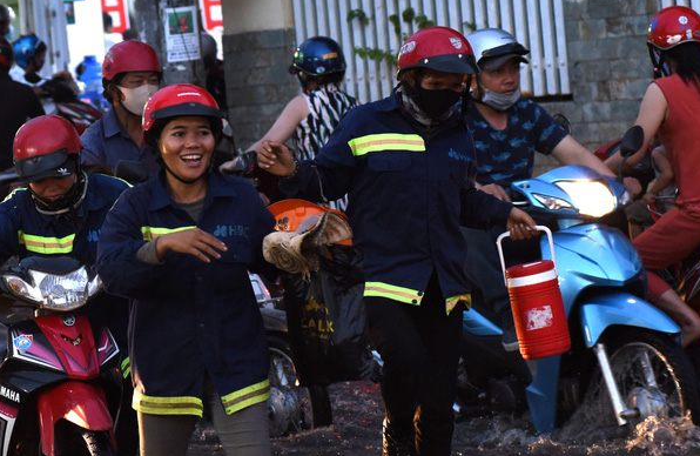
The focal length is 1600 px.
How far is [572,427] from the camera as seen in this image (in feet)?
23.6

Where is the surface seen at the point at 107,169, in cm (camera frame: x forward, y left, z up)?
(768, 117, 28)

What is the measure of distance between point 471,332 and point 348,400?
151cm

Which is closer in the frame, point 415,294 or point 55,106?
point 415,294

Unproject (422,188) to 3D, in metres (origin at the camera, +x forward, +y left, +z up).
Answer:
(5.93, -0.27, 0.15)

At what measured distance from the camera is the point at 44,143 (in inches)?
235

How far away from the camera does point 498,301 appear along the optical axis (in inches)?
286

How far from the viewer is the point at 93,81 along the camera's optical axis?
17019 millimetres

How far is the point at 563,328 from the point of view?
21.6ft

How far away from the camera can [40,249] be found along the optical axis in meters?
6.08

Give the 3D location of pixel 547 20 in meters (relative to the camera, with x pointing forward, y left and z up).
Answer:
(12.58, -1.53, 1.61)

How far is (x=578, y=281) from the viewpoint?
274 inches

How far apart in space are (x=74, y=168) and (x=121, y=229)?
977 millimetres

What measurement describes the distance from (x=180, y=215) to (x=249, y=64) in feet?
28.9

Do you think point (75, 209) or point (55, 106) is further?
point (55, 106)

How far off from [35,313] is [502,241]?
223cm

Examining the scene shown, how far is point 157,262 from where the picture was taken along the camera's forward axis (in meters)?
4.91

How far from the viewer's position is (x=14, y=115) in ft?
36.6

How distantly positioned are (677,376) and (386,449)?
134 centimetres

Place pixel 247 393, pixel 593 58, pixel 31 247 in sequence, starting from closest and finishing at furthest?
1. pixel 247 393
2. pixel 31 247
3. pixel 593 58

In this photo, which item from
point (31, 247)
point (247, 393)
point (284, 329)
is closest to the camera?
point (247, 393)

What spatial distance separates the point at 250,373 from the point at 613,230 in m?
2.56
